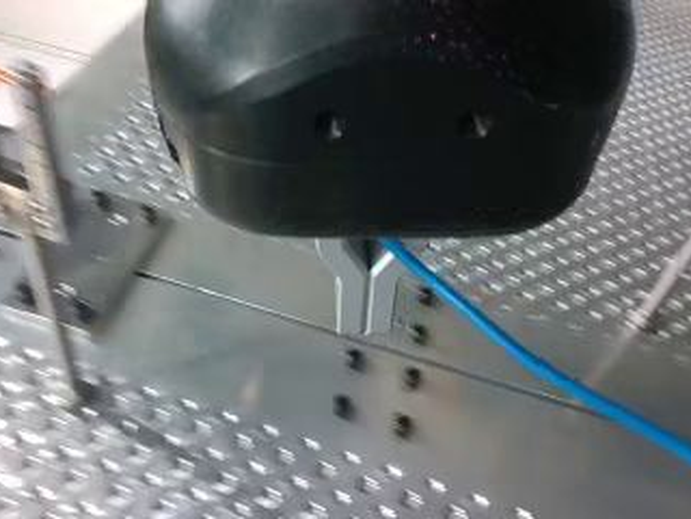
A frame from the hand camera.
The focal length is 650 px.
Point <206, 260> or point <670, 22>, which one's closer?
point <206, 260>
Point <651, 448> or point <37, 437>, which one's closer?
point <37, 437>
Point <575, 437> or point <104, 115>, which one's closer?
point <575, 437>
